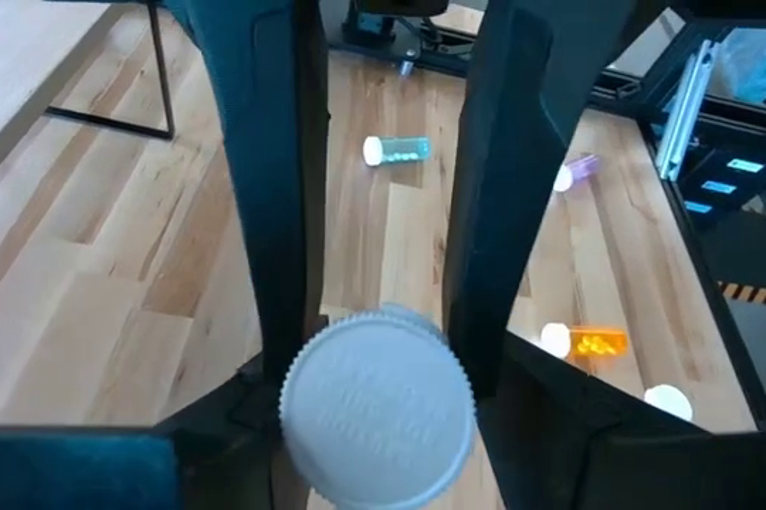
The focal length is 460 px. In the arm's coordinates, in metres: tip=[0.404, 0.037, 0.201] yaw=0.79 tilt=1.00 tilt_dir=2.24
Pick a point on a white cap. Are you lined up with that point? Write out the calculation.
White cap: at (378, 398)
Going straight down, the gripper lands at: (405, 338)
Gap right in the image ≈ -0.014 m
Gap up in the image ≈ -0.026 m
Image right, in the arm's axes = (cos(yaw), sin(yaw)) = (cos(0.79), sin(0.79)) = (0.704, 0.710)
Image up, in the arm's axes = (-sin(yaw), cos(yaw)) = (-0.710, 0.704)
Move = gap right × image right + gap up × image up = -0.014 × (0.704, 0.710) + (-0.026) × (-0.710, 0.704) = (0.009, -0.028) m
Goal = tip + move = (0.404, 0.037) + (0.009, -0.028) = (0.413, 0.009) m
Length of the move = √(0.009² + (-0.028)²) = 0.029 m
Lined up (within 0.02 m)? 0.029 ≥ 0.02, so no
